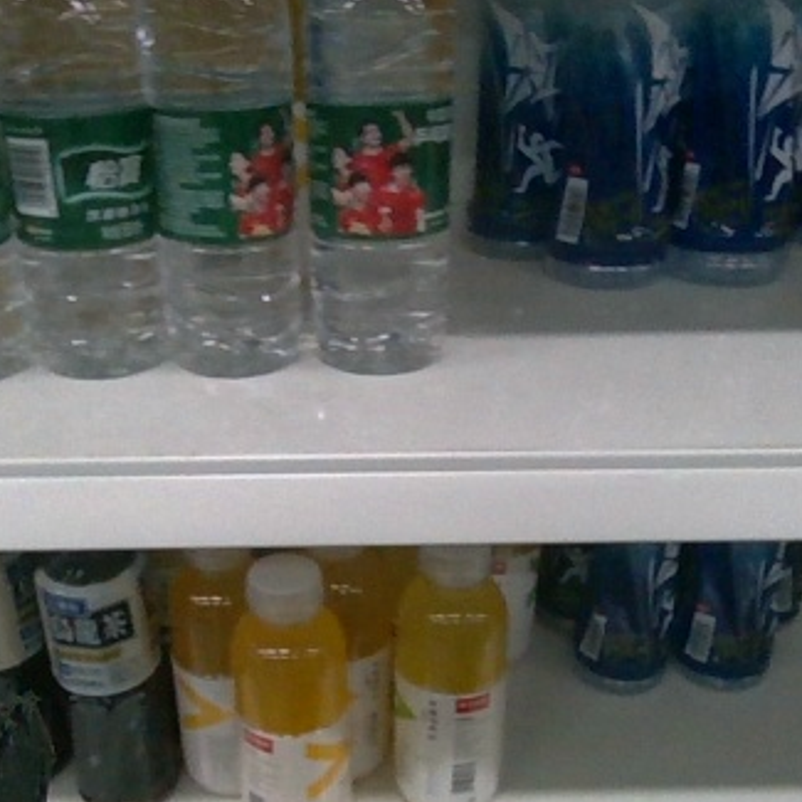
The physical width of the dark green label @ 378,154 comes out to 5.9cm.
